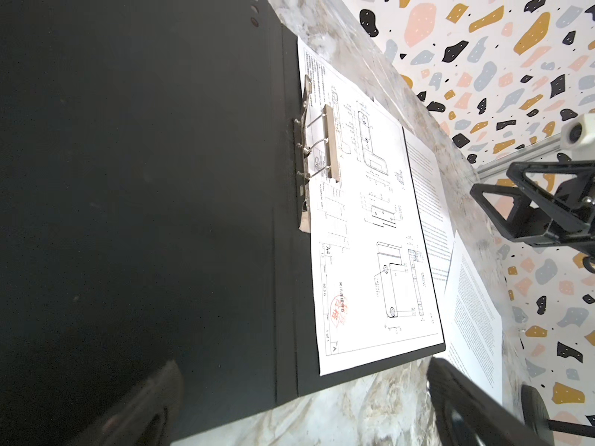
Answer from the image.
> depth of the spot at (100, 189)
Approximately 114 mm.
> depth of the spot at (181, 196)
Approximately 135 mm.
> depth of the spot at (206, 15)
Approximately 186 mm.
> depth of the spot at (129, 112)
Approximately 131 mm.
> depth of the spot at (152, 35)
Approximately 153 mm.
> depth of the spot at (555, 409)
Approximately 512 mm.
